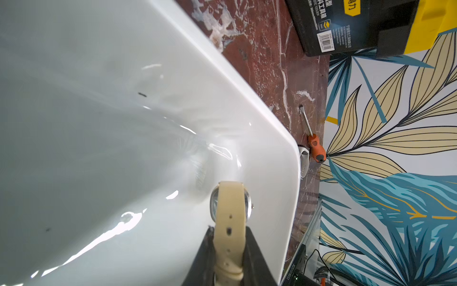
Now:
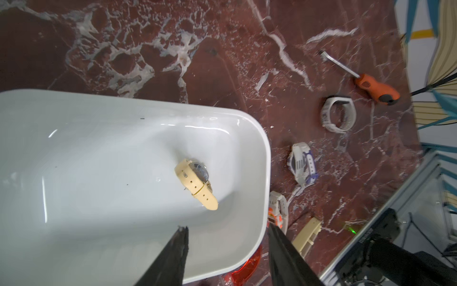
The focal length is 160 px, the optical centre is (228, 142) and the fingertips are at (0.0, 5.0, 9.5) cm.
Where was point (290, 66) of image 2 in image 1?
[285, 108]
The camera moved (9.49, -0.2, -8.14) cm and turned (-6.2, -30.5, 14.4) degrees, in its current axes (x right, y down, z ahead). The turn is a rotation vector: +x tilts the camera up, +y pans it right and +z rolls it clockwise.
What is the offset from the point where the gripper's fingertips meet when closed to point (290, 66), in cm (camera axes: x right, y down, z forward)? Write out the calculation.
Same point in image 1: (285, 108)
Lens distortion: small
Corrected for the turn = (285, 108) rotated by (6.2, 30.5, -14.4) degrees = (403, 35)
Parallax in x = 403 − 290 = 113 px
Pixels from centre = 403 − 228 = 175 px
Depth = (focal length × move right − pixels from centre × move ahead) / parallax = (160 × 9.49 − 175 × (-8.14)) / 113 = (1518.4 − (-1424.5)) / 113 = 2942.9 / 113 = 26.0 cm
Right of the camera ≈ 10.2 cm
Down from the camera ≈ -11.5 cm
Offset = (right, down, depth) − fingertips = (10.2, -11.5, 26.0) − (0.0, 5.0, 9.5) = (10.2, -16.5, 16.5) cm
Would the fingertips close on that exact spot? no
